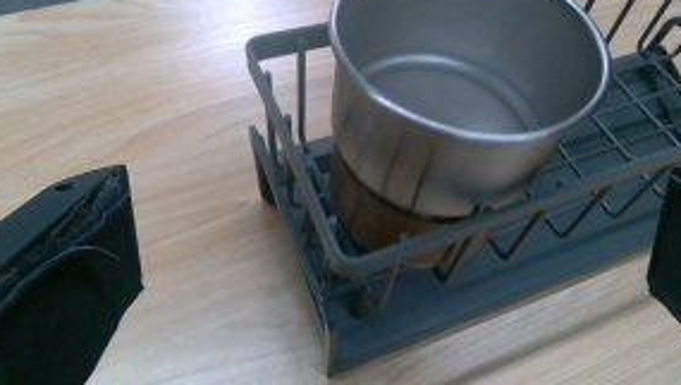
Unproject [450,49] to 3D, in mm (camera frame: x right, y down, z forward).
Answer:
(41, -53, 190)

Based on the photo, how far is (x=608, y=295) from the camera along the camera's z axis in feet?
0.799

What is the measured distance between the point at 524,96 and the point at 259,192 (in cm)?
13.8

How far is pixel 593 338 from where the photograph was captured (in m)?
0.232

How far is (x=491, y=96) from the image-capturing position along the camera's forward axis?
0.189 m

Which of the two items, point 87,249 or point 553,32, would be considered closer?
point 87,249

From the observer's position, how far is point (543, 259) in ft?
0.768

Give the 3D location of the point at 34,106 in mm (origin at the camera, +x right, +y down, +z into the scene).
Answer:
(-171, -48, 287)

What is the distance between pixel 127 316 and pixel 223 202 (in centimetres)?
6.9

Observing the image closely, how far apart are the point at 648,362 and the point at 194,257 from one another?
8.18 inches

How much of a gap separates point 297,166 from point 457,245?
0.185 feet

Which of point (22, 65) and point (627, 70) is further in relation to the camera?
point (22, 65)

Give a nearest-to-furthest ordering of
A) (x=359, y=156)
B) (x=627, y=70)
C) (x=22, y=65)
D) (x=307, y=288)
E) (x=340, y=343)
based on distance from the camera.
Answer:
(x=359, y=156)
(x=340, y=343)
(x=307, y=288)
(x=627, y=70)
(x=22, y=65)

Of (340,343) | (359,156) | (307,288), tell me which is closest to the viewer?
(359,156)

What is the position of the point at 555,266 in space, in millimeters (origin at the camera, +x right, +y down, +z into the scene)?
(97, 33, 234)

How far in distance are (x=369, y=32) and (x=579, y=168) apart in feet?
0.411

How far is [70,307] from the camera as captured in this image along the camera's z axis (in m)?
0.070

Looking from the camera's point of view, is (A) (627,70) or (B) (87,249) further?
(A) (627,70)

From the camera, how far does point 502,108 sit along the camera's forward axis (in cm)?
18.7

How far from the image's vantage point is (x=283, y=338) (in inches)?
8.86

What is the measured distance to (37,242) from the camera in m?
0.065

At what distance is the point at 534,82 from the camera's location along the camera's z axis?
0.589 feet

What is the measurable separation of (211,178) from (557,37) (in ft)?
0.577
